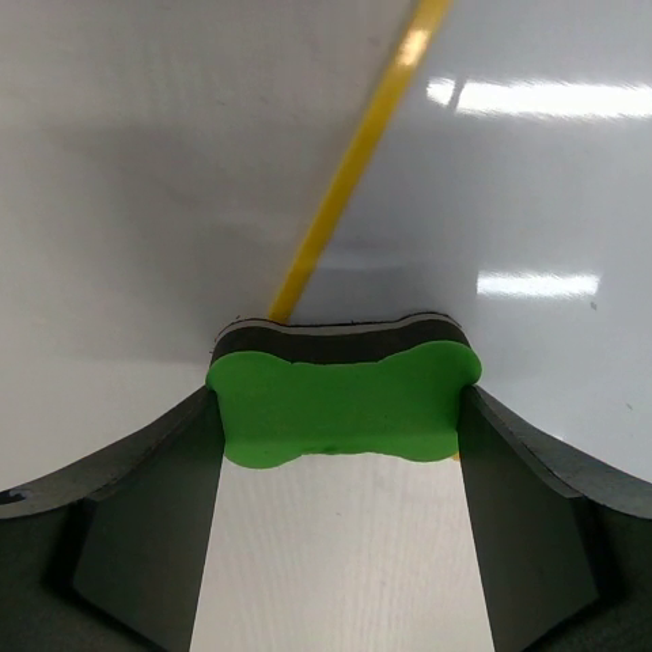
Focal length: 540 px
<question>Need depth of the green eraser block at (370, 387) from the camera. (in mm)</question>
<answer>roughly 140 mm</answer>
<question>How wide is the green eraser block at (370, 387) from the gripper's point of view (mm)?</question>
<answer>roughly 35 mm</answer>
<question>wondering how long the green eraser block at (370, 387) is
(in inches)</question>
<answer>roughly 2.6 in</answer>
